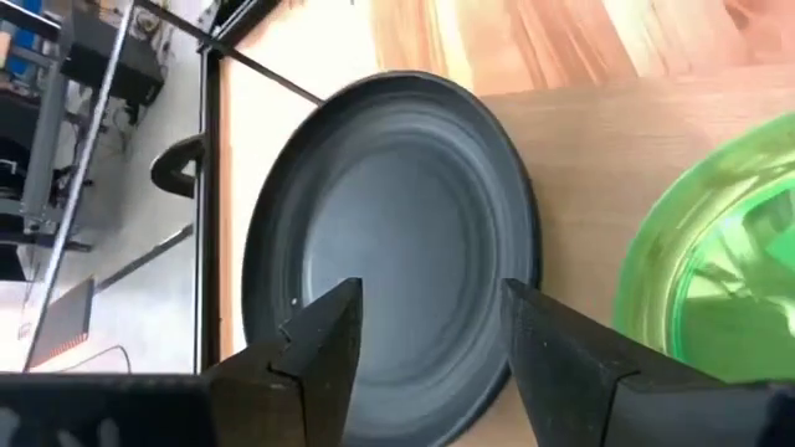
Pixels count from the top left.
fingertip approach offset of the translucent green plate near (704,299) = 3 cm
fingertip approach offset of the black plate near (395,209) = 13 cm
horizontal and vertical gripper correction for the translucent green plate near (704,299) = 10 cm to the right and 2 cm down
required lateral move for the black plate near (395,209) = left
